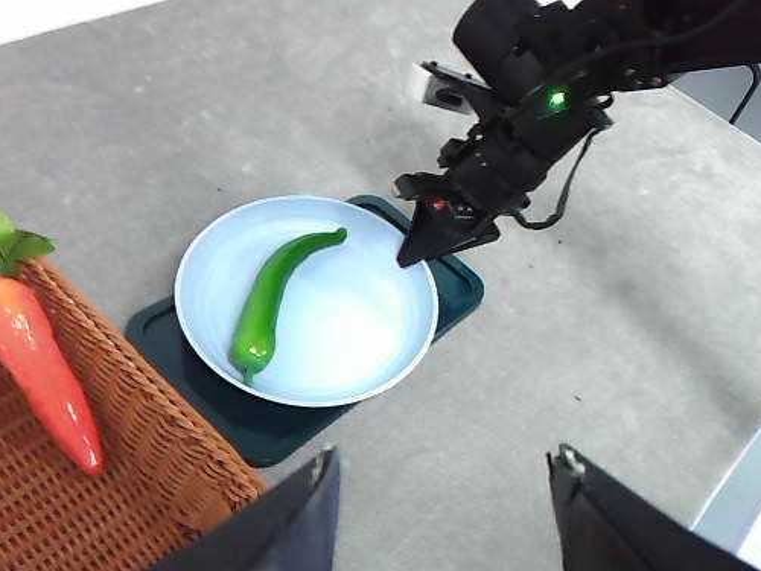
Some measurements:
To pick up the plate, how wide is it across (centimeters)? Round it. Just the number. 21
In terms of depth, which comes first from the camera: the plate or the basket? basket
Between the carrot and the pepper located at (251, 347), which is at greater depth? pepper
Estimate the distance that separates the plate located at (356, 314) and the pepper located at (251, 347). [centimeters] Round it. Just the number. 10
